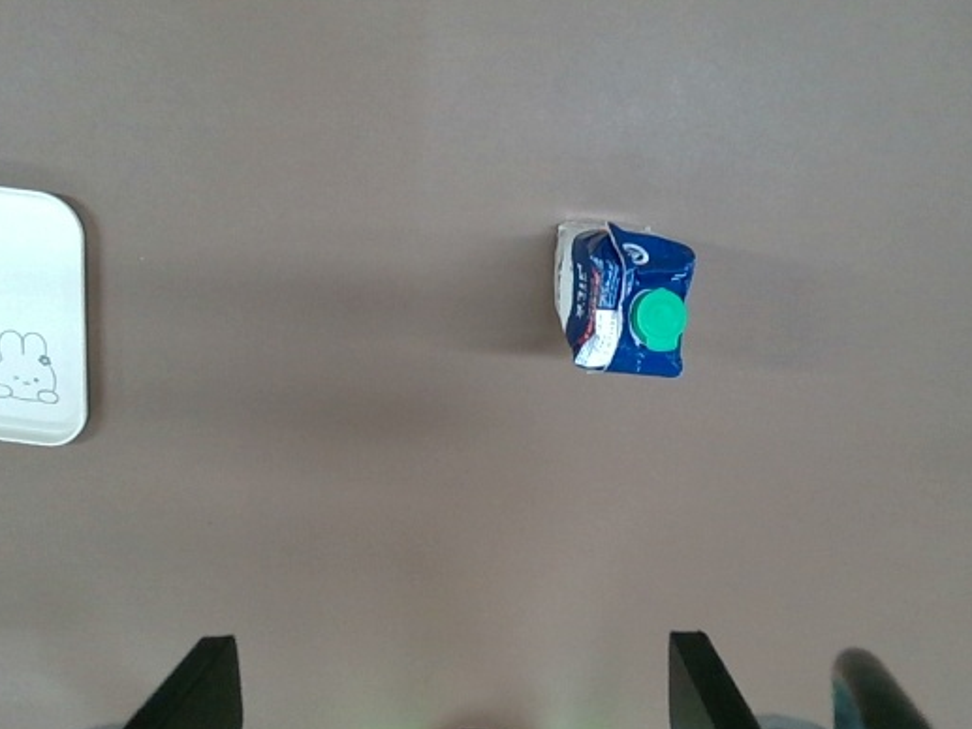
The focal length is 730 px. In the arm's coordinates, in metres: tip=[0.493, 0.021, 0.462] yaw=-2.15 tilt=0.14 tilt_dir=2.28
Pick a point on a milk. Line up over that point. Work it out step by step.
Milk: at (630, 312)
Where the gripper would land: (505, 312)
Offset right in the image: about 0.077 m
Offset up in the image: about 0.031 m
Image right, in the arm's axes = (cos(yaw), sin(yaw)) = (cos(-2.15), sin(-2.15)) = (-0.547, -0.837)
Image up, in the arm's axes = (-sin(yaw), cos(yaw)) = (0.837, -0.547)
Move = offset right * image right + offset up * image up = 0.077 * (-0.547, -0.837) + 0.031 * (0.837, -0.547) = (-0.016, -0.081) m
Goal = tip + move = (0.493, 0.021) + (-0.016, -0.081) = (0.477, -0.060) m
Length of the move = sqrt((-0.016)^2 + (-0.081)^2) = 0.083 m
Lined up before moving (within 0.02 m)? 0.083 >= 0.02, so no
